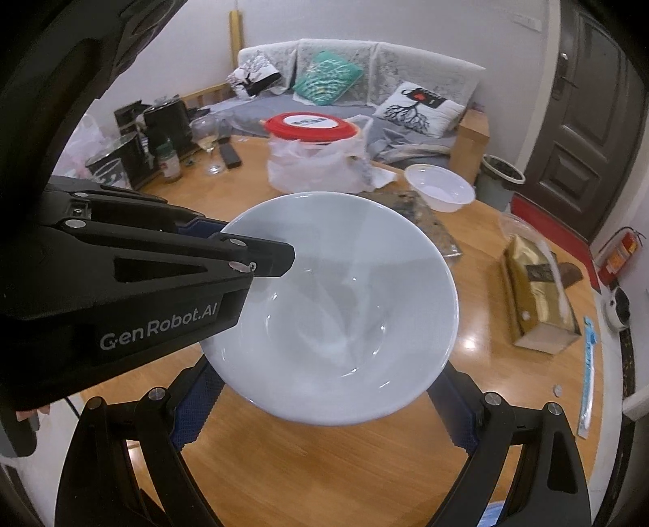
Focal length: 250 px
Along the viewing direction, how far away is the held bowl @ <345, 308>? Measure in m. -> 0.146
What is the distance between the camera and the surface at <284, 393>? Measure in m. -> 0.092
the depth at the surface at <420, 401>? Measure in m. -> 0.216
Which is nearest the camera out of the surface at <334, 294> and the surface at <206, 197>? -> surface at <334, 294>
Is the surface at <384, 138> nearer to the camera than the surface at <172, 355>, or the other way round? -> surface at <172, 355>
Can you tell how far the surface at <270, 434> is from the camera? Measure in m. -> 0.197
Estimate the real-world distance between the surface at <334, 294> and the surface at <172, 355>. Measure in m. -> 0.216
